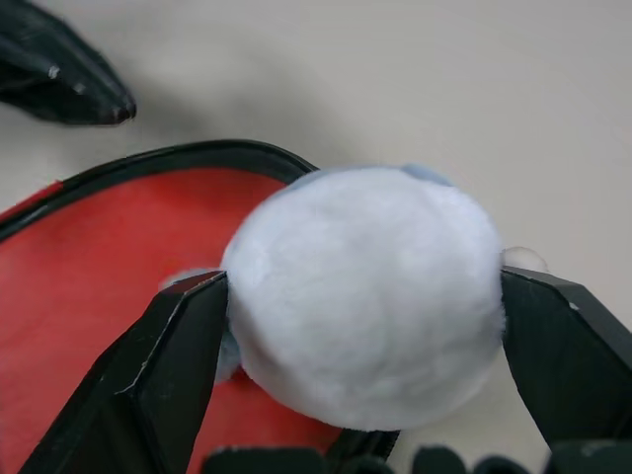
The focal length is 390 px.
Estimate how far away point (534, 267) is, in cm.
9.9
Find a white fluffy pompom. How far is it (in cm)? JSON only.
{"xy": [365, 297], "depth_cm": 8.1}
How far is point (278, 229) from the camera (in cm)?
8.8
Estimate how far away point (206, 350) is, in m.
0.081
